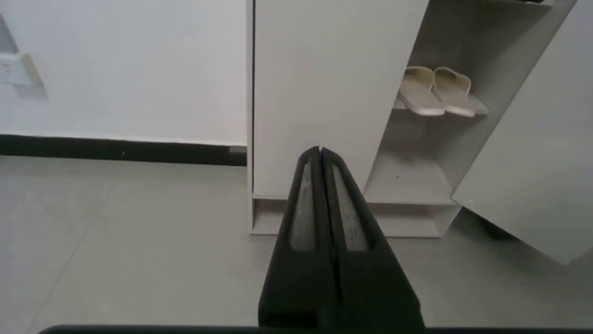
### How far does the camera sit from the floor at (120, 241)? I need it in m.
0.624 m.

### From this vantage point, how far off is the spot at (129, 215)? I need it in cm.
66.9 cm.

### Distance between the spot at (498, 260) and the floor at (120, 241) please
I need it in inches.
32.3 in.

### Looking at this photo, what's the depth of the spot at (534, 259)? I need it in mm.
692 mm.

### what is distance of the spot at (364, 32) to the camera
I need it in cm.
38.6 cm.

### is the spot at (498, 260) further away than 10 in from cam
Yes.

